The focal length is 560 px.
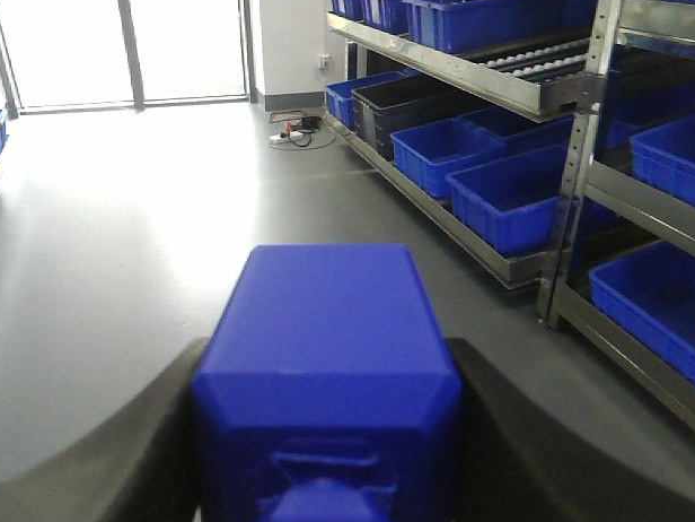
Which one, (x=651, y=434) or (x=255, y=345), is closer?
(x=255, y=345)

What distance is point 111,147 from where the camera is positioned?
3242 millimetres

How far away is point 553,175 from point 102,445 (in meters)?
2.173

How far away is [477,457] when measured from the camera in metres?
0.093

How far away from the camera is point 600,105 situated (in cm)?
143.8

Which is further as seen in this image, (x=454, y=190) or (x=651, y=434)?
(x=454, y=190)

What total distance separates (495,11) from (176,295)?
4.710ft

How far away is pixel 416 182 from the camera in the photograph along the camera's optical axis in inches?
88.11

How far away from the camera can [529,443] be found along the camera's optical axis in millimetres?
81

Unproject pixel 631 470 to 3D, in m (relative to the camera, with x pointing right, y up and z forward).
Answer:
(0.039, -0.029, 0.080)

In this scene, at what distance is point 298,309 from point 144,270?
2113 millimetres

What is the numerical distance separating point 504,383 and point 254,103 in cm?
418.8

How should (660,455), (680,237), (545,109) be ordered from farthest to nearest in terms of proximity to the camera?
(545,109)
(660,455)
(680,237)

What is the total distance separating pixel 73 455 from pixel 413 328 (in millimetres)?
60

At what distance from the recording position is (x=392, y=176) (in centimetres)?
243.9

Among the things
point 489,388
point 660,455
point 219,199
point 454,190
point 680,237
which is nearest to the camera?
point 489,388

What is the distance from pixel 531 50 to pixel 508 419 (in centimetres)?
204.4

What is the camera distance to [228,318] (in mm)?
110

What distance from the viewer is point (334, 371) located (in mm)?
94

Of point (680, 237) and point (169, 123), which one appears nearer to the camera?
point (680, 237)

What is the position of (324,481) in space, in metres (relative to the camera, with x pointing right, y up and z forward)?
(-0.004, -0.034, 0.088)

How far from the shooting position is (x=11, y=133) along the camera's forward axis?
346.4 centimetres

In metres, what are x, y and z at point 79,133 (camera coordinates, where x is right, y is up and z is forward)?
(-1.693, 0.803, 3.466)
